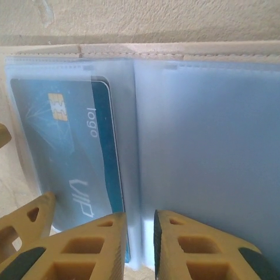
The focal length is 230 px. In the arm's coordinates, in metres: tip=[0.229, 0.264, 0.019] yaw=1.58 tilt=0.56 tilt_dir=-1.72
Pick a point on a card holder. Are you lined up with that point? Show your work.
Card holder: at (188, 49)
Going straight down, the gripper lands at: (150, 211)
Gap right in the picture ~ 0.012 m
Gap up in the picture ~ 0.065 m
Picture right, in the arm's axes = (cos(yaw), sin(yaw)) = (cos(1.58), sin(1.58)) = (-0.009, 1.000)
Picture up, in the arm's axes = (-sin(yaw), cos(yaw)) = (-1.000, -0.009)
Move = gap right * picture right + gap up * picture up = 0.012 * (-0.009, 1.000) + 0.065 * (-1.000, -0.009) = (-0.065, 0.011) m
Target = tip + move = (0.229, 0.264) + (-0.065, 0.011) = (0.164, 0.275) m
Length of the move = sqrt((-0.065)**2 + 0.011**2) = 0.066 m
Lined up (within 0.02 m)? 0.066 >= 0.02, so no
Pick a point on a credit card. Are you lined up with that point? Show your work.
Credit card: at (80, 151)
Going straight down, the gripper lands at: (150, 211)
Gap right in the picture ~ -0.031 m
Gap up in the picture ~ 0.024 m
Picture right, in the arm's axes = (cos(yaw), sin(yaw)) = (cos(1.58), sin(1.58)) = (-0.009, 1.000)
Picture up, in the arm's axes = (-sin(yaw), cos(yaw)) = (-1.000, -0.009)
Move = gap right * picture right + gap up * picture up = -0.031 * (-0.009, 1.000) + 0.024 * (-1.000, -0.009) = (-0.024, -0.031) m
Target = tip + move = (0.229, 0.264) + (-0.024, -0.031) = (0.205, 0.233) m
Length of the move = sqrt((-0.024)**2 + (-0.031)**2) = 0.039 m
Lined up (within 0.02 m)? 0.039 >= 0.02, so no
